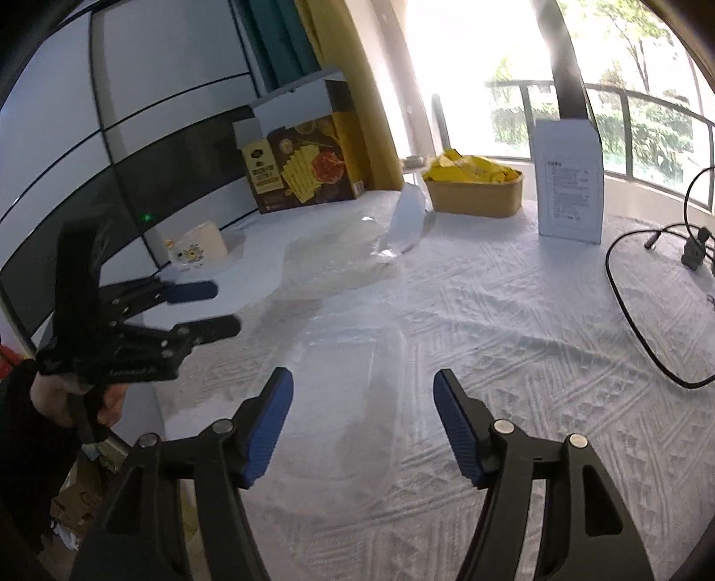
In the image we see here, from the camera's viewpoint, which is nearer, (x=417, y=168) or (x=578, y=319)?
(x=578, y=319)

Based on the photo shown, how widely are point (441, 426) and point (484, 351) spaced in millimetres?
68

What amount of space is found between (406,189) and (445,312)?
21.4 centimetres

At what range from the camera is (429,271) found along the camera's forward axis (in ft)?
0.961

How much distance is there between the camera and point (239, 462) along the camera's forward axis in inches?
2.46

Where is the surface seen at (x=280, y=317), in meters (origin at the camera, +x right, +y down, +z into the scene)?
(-0.088, 0.020, 0.294)

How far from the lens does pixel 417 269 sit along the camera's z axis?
30.3 centimetres

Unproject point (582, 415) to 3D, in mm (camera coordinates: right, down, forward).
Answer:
(136, 71, 116)

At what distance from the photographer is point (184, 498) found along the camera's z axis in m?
0.132

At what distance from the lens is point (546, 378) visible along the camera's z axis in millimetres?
148

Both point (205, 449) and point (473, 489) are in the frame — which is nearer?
point (205, 449)

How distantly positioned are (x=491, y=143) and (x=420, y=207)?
6.673 feet

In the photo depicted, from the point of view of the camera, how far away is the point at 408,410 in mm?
166

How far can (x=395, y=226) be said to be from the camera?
36.5cm

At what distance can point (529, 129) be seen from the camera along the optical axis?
4.753 ft

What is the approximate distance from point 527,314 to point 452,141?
231.0 cm

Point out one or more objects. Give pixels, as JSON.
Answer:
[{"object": "clear bag", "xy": [357, 357]}]

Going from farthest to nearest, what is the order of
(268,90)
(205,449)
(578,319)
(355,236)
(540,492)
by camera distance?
1. (268,90)
2. (355,236)
3. (578,319)
4. (540,492)
5. (205,449)
